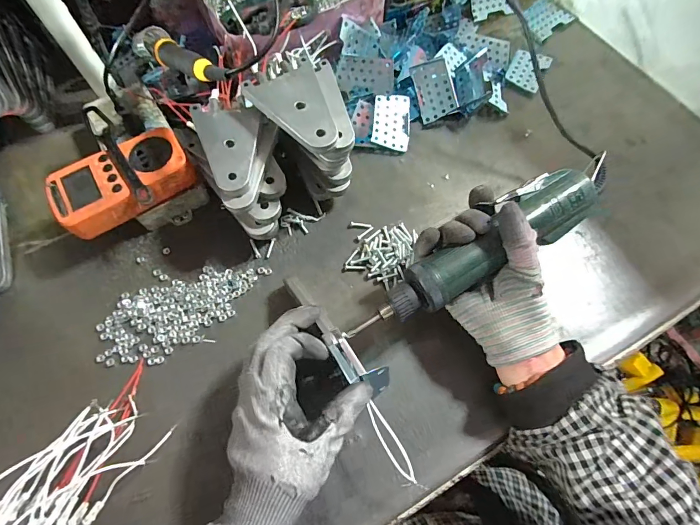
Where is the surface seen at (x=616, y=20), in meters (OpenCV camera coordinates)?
(0.377, -0.343, 0.549)

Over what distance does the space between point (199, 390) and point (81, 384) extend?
0.11m

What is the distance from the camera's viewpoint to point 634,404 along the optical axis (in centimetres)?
31.0

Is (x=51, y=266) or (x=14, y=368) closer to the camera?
(x=14, y=368)

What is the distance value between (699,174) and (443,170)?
0.32 meters

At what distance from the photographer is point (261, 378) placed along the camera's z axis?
27.3cm

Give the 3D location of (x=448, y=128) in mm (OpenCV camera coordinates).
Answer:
(124, -168, 487)

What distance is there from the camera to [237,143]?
1.169 ft

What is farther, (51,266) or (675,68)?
(675,68)

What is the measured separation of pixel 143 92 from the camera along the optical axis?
460 millimetres

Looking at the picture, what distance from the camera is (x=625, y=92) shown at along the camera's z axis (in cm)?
53.4

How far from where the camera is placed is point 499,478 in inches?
17.67

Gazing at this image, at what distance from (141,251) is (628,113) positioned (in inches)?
24.47

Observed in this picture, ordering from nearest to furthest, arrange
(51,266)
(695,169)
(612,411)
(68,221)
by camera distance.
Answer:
(612,411) → (68,221) → (51,266) → (695,169)

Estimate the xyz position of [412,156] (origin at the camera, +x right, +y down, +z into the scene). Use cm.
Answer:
(7.5, -12.7, 46.8)

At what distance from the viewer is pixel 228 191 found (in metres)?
0.34

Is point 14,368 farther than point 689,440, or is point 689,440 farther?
point 689,440

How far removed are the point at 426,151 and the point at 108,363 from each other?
1.336ft

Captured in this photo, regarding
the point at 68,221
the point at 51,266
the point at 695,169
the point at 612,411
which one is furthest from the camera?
the point at 695,169

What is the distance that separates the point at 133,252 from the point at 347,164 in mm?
245

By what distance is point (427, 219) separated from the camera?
1.414ft

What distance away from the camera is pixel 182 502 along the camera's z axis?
0.32 metres

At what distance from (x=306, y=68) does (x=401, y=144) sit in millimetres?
149
